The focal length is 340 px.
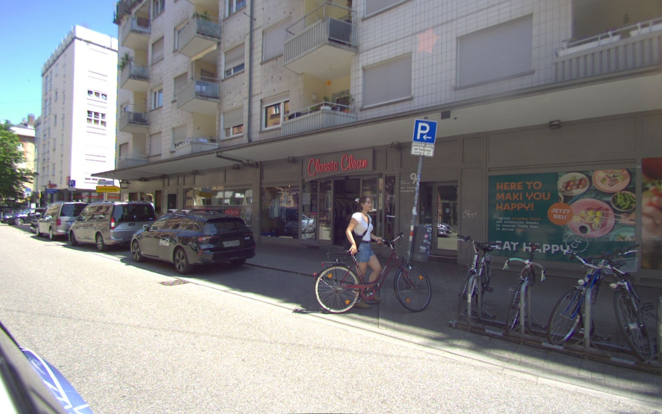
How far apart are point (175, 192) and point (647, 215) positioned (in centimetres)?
1962

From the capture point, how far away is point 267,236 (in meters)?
14.2

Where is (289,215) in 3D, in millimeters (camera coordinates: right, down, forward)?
(-1438, 355, 13702)

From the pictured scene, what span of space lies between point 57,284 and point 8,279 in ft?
4.46

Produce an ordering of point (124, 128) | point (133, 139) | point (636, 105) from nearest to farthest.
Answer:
point (636, 105)
point (124, 128)
point (133, 139)

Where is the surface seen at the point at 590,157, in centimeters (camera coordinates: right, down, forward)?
(561, -100, 729)

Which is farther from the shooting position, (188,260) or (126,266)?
(126,266)

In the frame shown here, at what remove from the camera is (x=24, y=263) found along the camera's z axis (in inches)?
376

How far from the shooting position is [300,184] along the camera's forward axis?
1298cm

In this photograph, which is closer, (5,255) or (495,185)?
(495,185)

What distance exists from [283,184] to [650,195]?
1060 centimetres

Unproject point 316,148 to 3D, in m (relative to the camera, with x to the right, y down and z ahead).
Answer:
(-0.32, -1.87, 11.43)

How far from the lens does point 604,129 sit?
7.11m

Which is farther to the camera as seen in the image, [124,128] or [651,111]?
[124,128]

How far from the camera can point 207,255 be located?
308 inches

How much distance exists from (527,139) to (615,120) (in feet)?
5.19

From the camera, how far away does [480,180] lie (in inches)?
343

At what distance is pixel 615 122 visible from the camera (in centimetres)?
705

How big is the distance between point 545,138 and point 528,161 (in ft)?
1.94

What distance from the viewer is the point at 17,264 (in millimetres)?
9417

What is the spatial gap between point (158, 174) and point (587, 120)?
19529 millimetres

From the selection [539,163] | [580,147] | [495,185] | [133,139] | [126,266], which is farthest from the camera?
[133,139]

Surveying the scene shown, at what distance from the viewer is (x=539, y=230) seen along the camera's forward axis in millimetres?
7857
